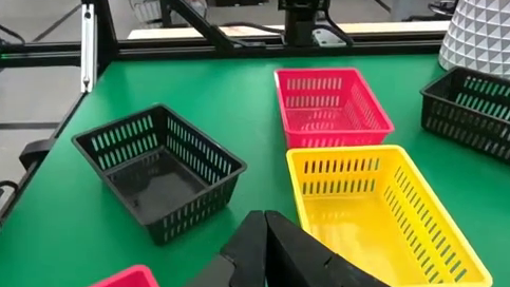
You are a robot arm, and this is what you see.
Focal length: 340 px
[request] To get rid of the part of the yellow basket near 372,211 with a single half-width crop, which side should I cut away, left or right?
[reply] right
[request] If the goal is to get the yellow basket near 372,211 nearer the photo's vertical midline, should I tap its left or right side?
[reply] right
